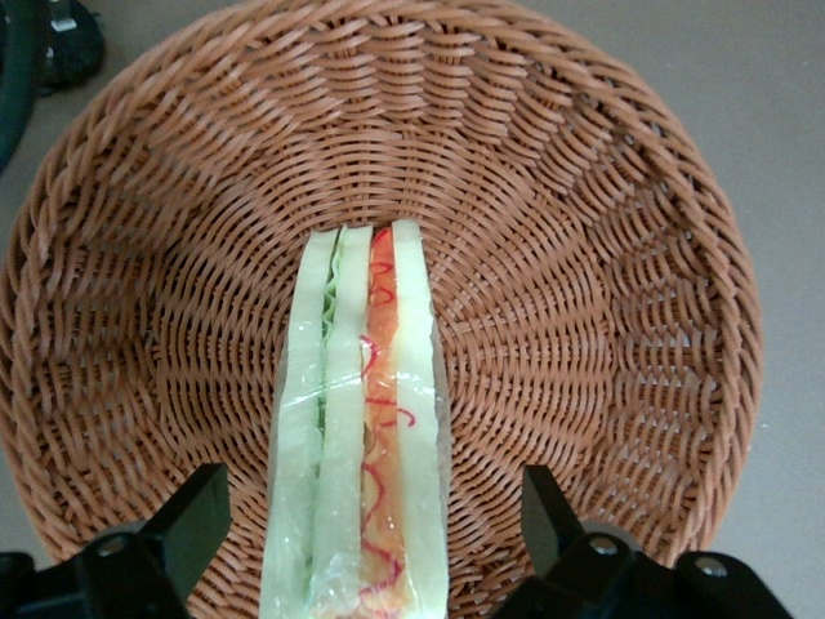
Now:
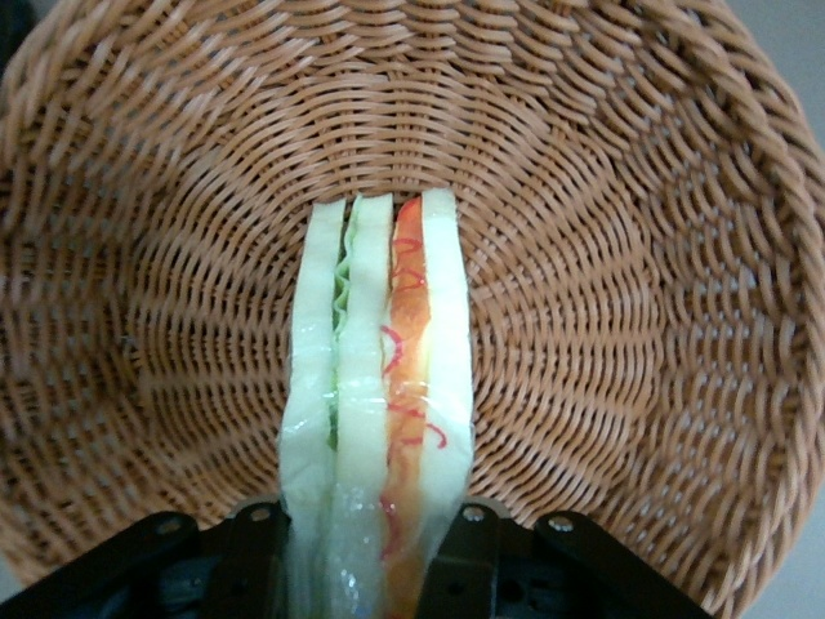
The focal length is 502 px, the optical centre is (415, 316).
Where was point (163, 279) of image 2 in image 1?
[188, 284]
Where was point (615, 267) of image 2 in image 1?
[578, 317]
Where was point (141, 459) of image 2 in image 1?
[150, 440]
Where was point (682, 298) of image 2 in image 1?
[631, 349]
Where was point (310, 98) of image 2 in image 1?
[334, 146]
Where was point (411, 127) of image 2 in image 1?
[418, 180]
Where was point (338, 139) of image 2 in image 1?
[354, 184]
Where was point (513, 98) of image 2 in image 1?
[506, 165]
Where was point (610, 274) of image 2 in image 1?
[573, 322]
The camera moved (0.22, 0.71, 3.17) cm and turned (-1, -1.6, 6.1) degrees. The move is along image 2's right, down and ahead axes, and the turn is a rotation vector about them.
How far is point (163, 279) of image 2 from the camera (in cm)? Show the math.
In image 1: (188, 284)
Lens distortion: small
Corrected for the turn = (188, 284) rotated by (1, 1.6, -6.1) degrees = (202, 299)
Disparity in x = 202 - 163 = 39 px
Pixels from centre = 202 - 415 = -213 px
Depth = (focal length * move right - pixels from centre * move ahead) / disparity = (502 * 0.22 - (-213) * 3.17) / 39 = (110.44 - (-675.21)) / 39 = 785.65 / 39 = 20.1 cm
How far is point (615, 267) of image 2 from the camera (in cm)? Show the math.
In image 1: (578, 317)
Lens distortion: small
Corrected for the turn = (578, 317) rotated by (1, 1.6, -6.1) degrees = (592, 290)
Disparity in x = 592 - 615 = -23 px
Pixels from centre = 592 - 415 = 177 px
Depth = (focal length * move right - pixels from centre * move ahead) / disparity = (502 * 0.22 - 177 * 3.17) / (-23) = (110.44 - 561.09) / (-23) = -450.65 / (-23) = 19.6 cm
